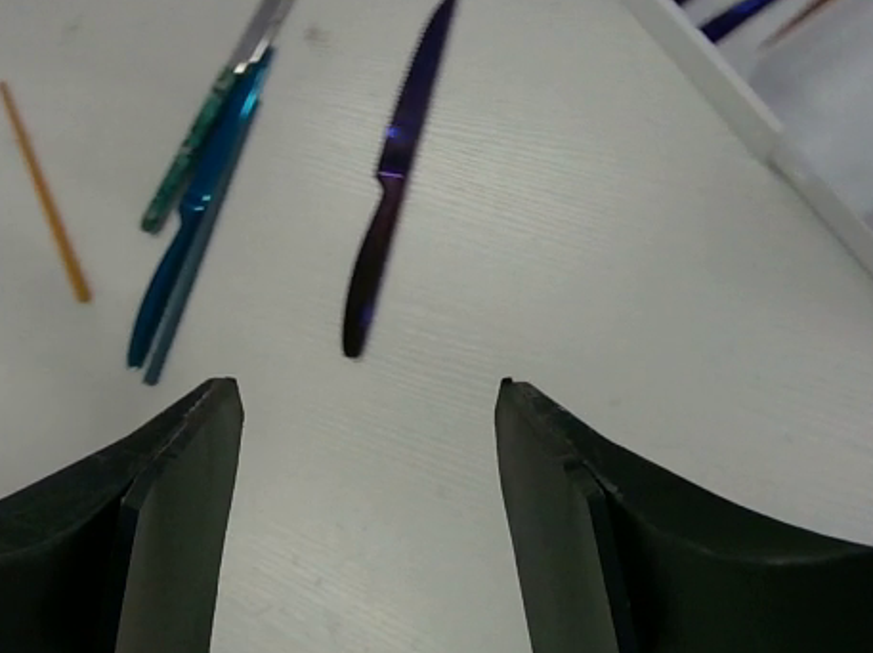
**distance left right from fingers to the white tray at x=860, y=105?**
8.8 inches to the right

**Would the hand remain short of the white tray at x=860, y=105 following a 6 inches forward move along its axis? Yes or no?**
Yes

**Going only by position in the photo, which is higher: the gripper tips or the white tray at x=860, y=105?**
The white tray at x=860, y=105

